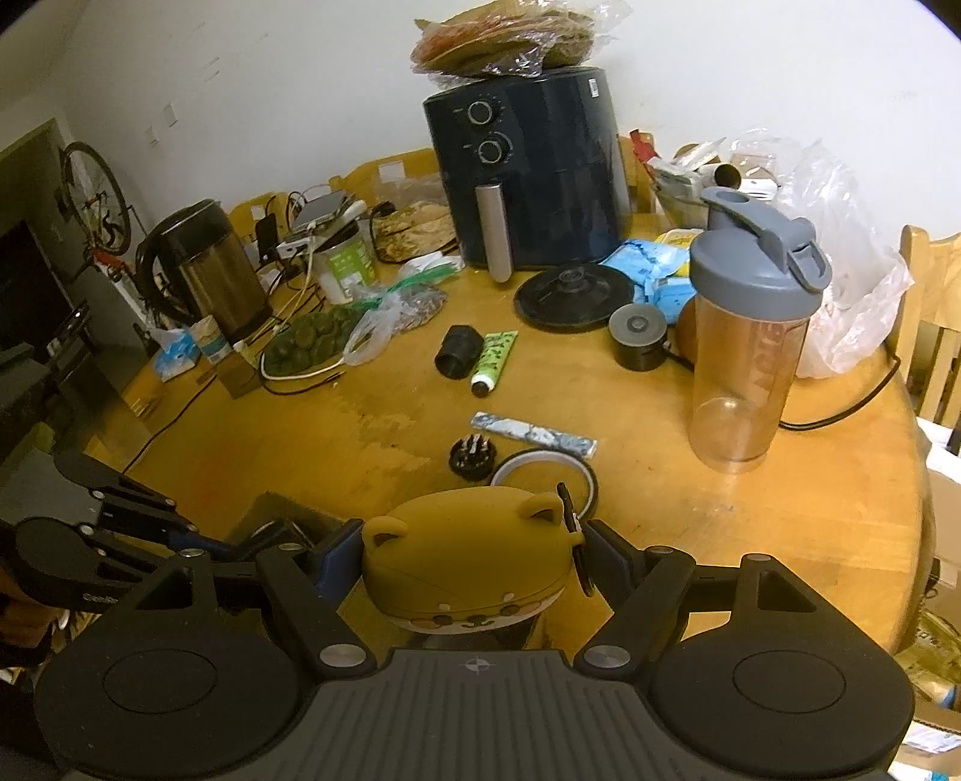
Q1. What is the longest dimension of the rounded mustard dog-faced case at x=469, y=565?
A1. 5.5 cm

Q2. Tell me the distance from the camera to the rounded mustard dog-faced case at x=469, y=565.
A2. 10.5 cm

